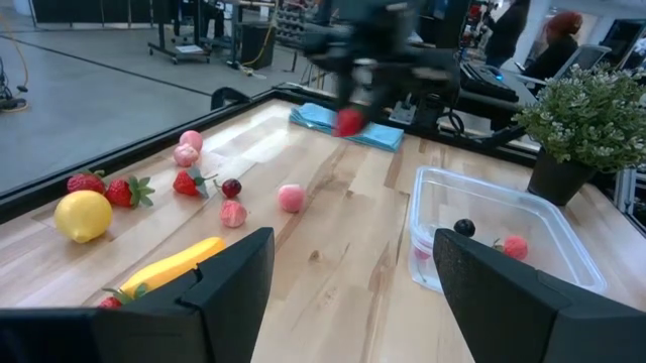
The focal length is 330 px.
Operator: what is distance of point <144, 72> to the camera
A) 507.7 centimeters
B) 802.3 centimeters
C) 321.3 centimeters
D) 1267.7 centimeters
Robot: C)
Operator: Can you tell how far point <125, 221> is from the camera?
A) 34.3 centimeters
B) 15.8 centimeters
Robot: A)
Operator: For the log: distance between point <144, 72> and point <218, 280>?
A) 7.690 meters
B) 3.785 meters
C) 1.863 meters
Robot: B)
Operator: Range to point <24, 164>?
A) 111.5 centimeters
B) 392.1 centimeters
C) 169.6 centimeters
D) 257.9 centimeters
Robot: C)
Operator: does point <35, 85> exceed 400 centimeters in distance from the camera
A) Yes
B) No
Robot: B)
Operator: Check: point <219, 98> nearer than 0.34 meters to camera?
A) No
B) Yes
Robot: A)
